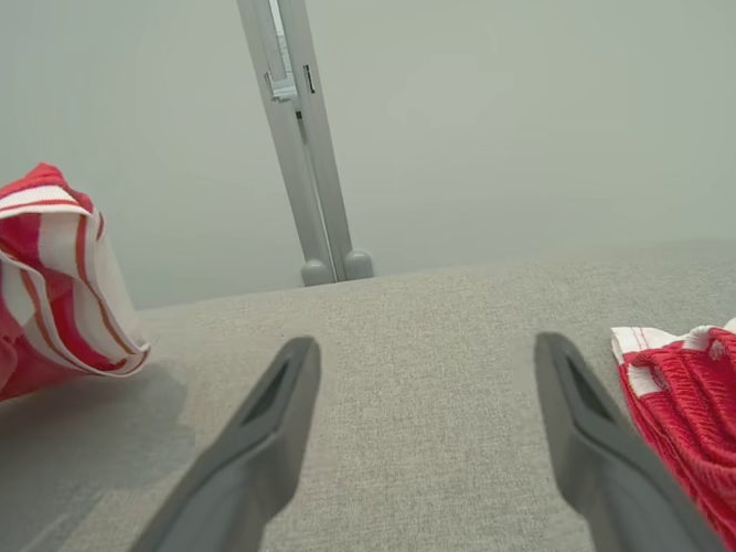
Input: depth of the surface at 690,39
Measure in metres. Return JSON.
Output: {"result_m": 0.650}
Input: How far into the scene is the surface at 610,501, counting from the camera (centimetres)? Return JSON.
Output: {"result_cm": 7.1}
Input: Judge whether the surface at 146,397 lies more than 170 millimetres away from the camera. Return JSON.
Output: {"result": true}
